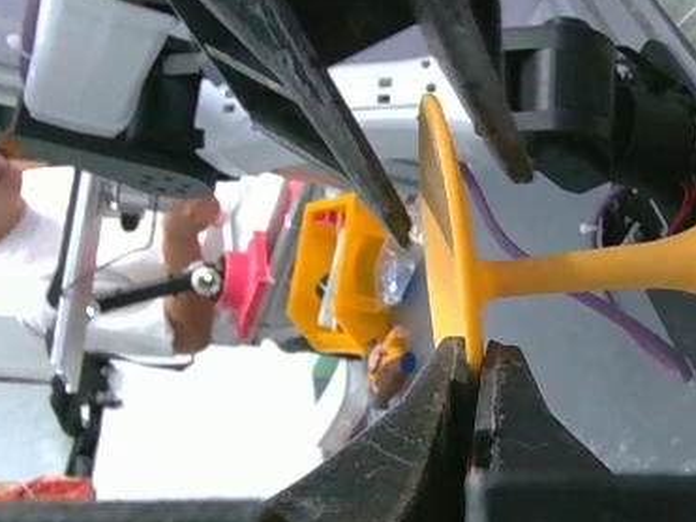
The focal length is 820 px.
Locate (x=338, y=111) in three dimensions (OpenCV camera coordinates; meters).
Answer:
(-0.001, -0.030, 0.170)

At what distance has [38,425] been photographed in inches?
126.78

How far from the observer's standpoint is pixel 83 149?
513mm

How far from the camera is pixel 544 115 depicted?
1.413 feet

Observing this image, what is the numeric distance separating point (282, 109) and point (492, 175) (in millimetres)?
587

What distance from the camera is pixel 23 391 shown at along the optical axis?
3.30m

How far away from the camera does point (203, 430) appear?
301.8cm

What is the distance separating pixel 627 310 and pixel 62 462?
292.8 centimetres

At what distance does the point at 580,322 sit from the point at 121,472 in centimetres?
251.9

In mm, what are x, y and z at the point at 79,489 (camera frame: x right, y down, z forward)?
(-815, 713, 2762)

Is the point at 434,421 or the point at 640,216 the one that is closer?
the point at 434,421

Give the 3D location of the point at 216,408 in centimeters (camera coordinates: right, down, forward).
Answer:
(-45.3, 53.0, 309.1)

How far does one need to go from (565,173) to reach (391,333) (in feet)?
1.56

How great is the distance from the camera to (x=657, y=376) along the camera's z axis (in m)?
0.50

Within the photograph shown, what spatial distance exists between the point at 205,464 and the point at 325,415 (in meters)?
0.43

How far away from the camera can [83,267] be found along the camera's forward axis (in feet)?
3.31

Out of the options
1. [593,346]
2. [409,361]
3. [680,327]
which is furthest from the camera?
[409,361]

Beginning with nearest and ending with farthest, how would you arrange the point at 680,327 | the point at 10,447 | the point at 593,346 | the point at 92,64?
the point at 92,64 → the point at 680,327 → the point at 593,346 → the point at 10,447

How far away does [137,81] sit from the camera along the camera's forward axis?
44.7 centimetres

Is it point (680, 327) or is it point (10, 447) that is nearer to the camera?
point (680, 327)

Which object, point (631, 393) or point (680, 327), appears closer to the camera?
point (680, 327)

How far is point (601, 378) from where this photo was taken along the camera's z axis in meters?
0.56

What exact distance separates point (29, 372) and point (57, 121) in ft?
10.10
